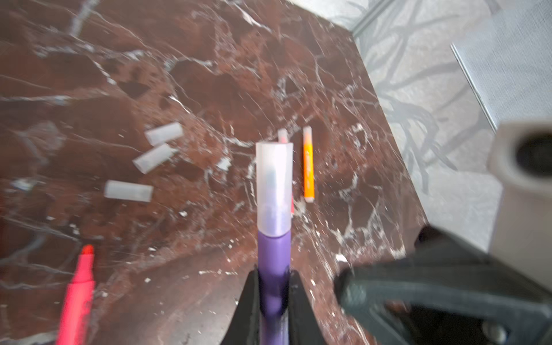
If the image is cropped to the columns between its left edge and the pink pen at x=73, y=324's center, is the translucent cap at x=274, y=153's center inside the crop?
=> no
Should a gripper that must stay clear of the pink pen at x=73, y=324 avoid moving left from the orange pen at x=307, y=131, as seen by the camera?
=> yes
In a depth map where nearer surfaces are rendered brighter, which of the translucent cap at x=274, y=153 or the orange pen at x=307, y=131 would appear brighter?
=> the translucent cap
